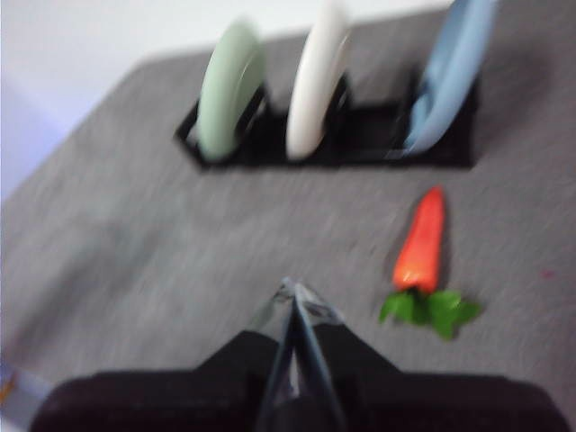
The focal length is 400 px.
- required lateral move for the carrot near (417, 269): Right.
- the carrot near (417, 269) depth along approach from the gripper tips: 21.0 centimetres.
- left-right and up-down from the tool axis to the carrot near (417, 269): 11.1 centimetres to the right, then 10.7 centimetres down.
